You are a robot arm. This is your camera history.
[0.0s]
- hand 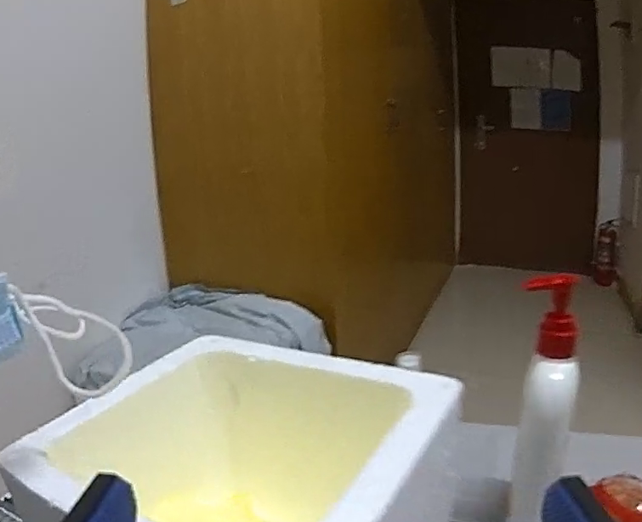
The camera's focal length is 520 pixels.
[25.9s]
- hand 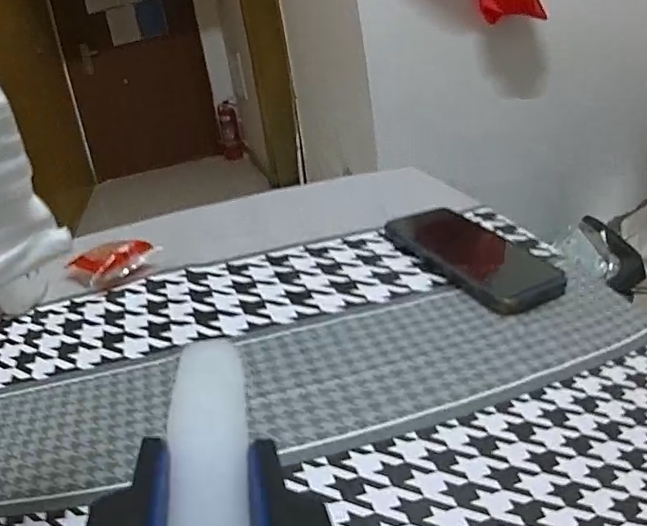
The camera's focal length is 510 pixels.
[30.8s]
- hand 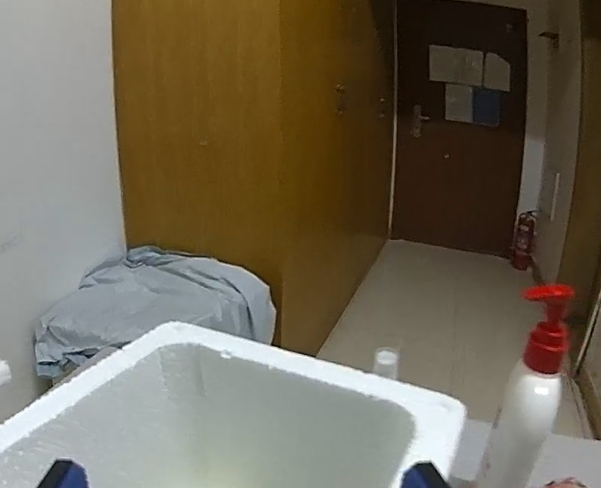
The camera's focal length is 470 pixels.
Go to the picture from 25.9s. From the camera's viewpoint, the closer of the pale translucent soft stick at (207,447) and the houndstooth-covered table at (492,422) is the pale translucent soft stick.
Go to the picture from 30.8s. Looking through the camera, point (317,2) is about 152 cm away.
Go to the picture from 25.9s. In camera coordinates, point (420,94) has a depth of 139 cm.
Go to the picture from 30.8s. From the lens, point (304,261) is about 166 cm away.
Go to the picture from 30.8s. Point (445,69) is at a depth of 339 cm.
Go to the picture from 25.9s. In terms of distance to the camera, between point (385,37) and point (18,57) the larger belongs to point (18,57).
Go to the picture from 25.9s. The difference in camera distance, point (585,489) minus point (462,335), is -12 cm.
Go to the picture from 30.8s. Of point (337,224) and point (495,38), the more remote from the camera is point (495,38).
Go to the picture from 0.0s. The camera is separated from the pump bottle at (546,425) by 30 cm.
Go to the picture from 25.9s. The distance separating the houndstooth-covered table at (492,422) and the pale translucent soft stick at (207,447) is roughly 19 cm.
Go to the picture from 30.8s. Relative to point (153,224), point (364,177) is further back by 109 cm.
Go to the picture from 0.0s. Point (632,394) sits 187 cm from the camera.
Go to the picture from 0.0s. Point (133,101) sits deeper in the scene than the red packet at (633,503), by 116 cm.
